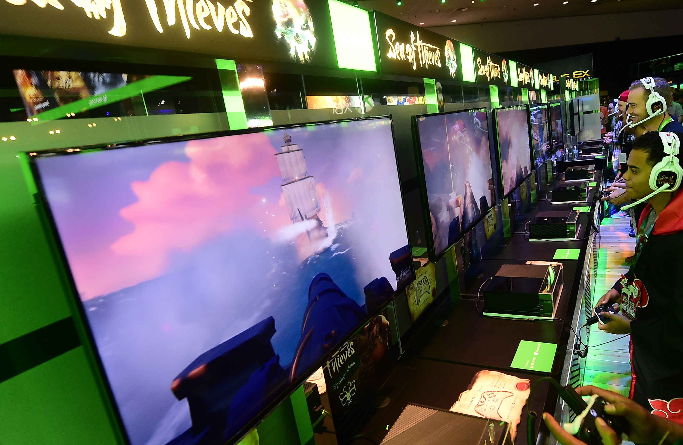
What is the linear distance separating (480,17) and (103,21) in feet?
53.9

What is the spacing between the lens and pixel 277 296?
3.96ft

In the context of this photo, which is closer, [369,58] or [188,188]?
[188,188]

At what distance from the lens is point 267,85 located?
64.7 inches

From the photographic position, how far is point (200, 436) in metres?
0.99

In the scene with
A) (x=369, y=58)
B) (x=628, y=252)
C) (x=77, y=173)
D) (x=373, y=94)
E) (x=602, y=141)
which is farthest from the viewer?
(x=602, y=141)

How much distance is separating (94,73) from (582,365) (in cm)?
338

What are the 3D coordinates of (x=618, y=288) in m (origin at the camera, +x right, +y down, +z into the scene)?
(1.53, 0.36, 2.05)

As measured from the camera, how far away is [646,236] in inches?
71.9

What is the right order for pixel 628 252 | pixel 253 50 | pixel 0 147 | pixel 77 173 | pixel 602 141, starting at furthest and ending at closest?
1. pixel 602 141
2. pixel 628 252
3. pixel 253 50
4. pixel 0 147
5. pixel 77 173

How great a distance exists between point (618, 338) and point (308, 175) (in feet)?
10.7

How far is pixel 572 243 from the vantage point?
2.85m

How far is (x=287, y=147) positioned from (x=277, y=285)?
405 mm

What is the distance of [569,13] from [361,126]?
18.1 m

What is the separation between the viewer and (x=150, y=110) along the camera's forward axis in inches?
49.8

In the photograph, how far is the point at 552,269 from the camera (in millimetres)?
2156

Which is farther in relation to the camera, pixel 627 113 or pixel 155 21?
pixel 627 113

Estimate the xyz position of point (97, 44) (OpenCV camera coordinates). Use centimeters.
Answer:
(-52, -39, 99)

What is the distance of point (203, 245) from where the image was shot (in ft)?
3.30

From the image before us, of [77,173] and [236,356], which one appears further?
[236,356]

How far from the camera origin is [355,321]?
1.52 m

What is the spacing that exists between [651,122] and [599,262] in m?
2.02

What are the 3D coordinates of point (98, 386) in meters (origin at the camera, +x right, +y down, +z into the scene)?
(-0.42, 0.29, 0.80)
